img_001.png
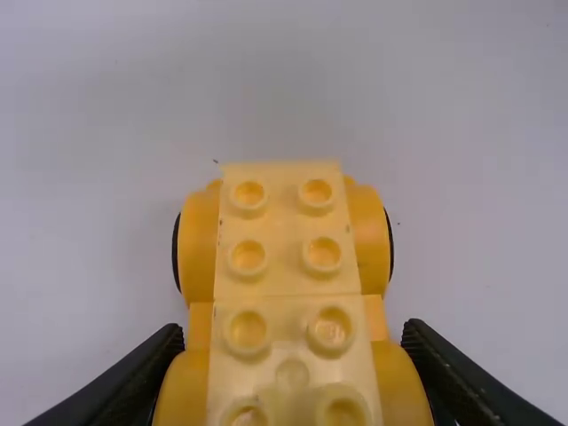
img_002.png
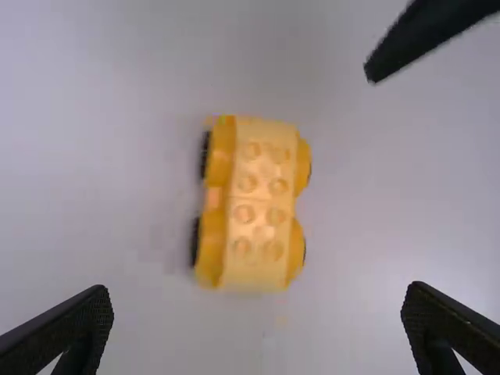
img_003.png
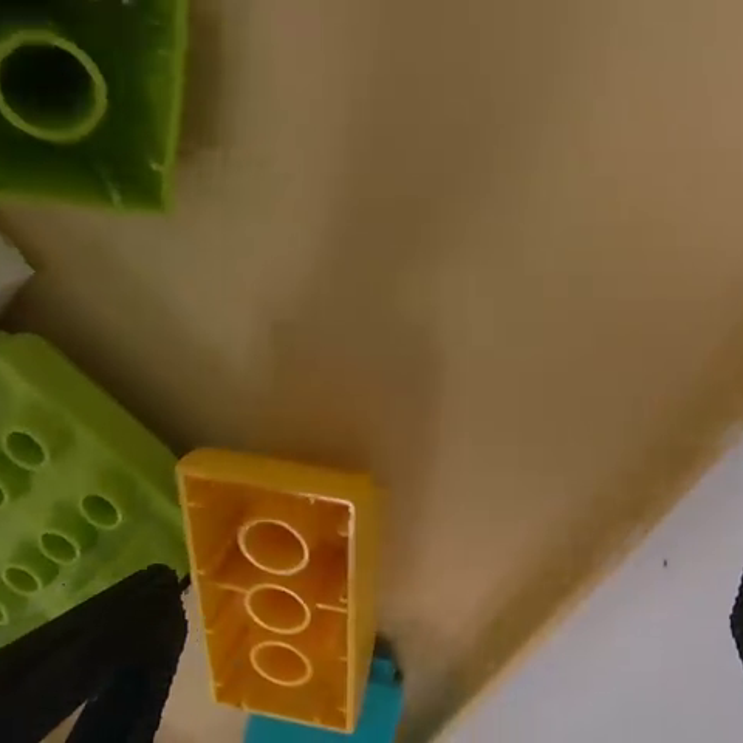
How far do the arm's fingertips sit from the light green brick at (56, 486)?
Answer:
79 mm
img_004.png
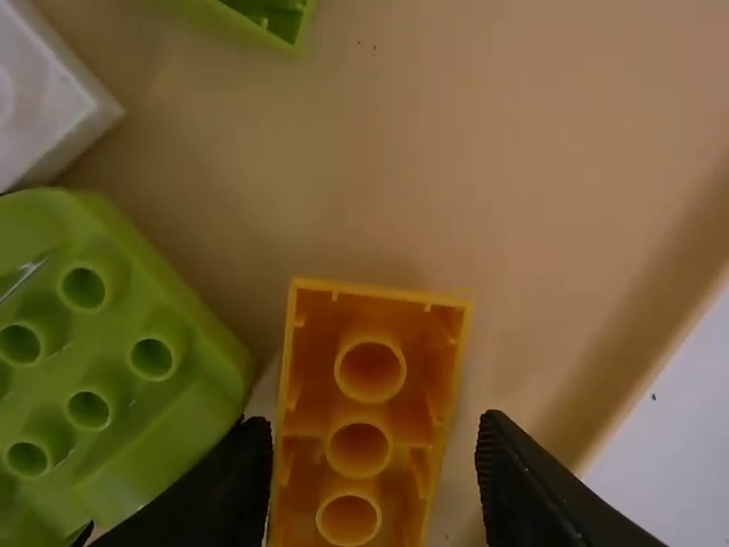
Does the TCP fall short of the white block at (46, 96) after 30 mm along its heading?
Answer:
no
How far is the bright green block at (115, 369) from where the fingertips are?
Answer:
52 mm
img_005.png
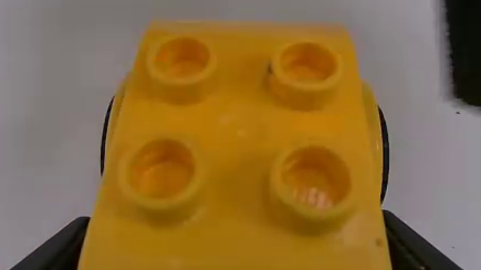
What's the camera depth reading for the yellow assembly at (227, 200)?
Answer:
64 mm
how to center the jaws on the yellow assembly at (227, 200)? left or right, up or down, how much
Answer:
left 1 mm and up 29 mm
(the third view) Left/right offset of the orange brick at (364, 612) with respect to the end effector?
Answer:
left 19 mm
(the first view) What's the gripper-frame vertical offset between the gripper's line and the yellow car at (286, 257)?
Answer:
up 31 mm
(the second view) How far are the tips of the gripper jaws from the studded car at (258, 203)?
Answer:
59 mm
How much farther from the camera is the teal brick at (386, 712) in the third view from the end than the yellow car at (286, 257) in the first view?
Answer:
62 mm
